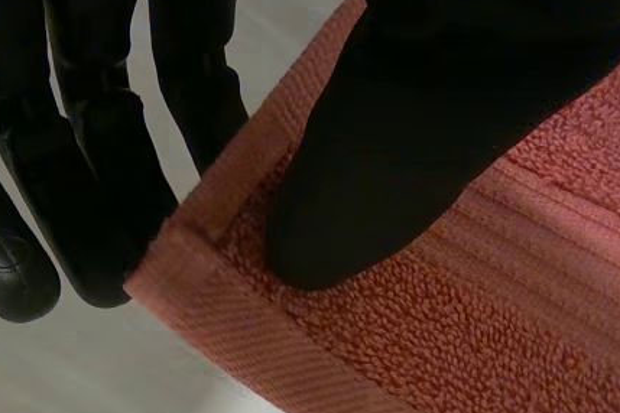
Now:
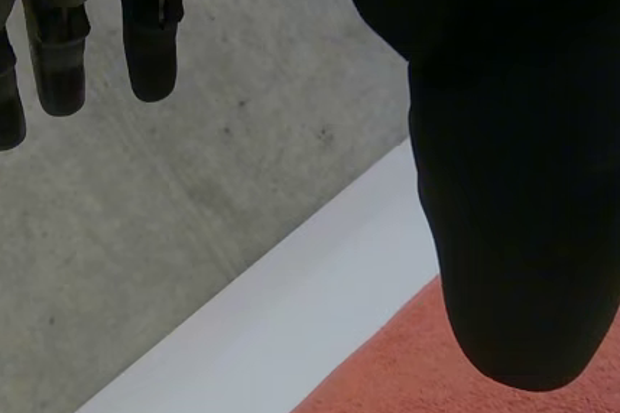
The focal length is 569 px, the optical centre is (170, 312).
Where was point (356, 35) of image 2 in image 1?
out of view
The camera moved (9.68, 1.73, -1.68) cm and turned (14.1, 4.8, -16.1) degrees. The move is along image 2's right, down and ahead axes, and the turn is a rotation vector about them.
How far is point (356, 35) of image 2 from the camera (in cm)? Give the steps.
In image 1: out of view, so can't triangulate
Depth by eye: about 73.8 cm
